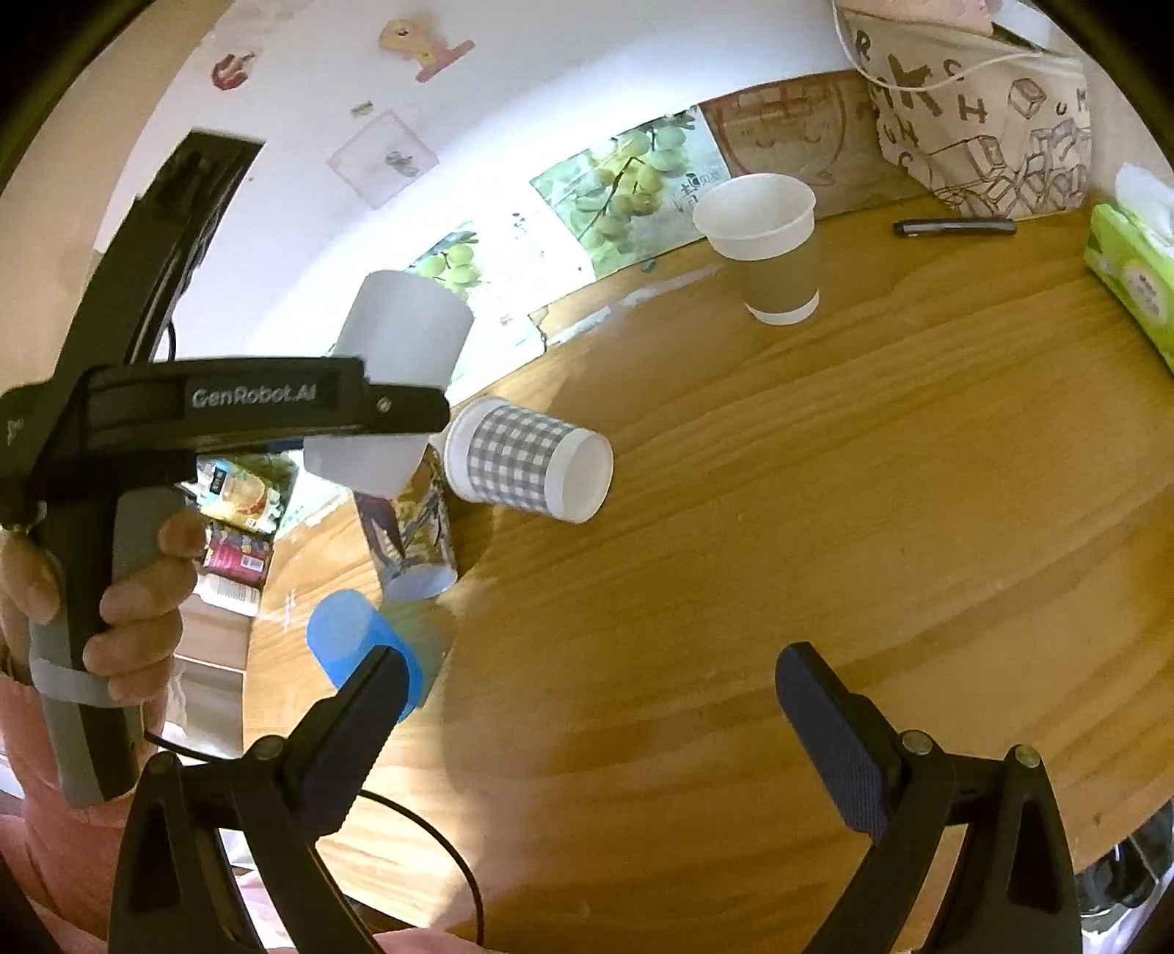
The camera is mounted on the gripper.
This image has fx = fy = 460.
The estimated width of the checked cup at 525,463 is 5.8 centimetres.
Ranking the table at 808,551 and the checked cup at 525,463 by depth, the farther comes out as the checked cup.
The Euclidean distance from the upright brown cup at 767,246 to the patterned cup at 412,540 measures 27.6 centimetres.
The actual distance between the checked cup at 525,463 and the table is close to 15.4 centimetres.
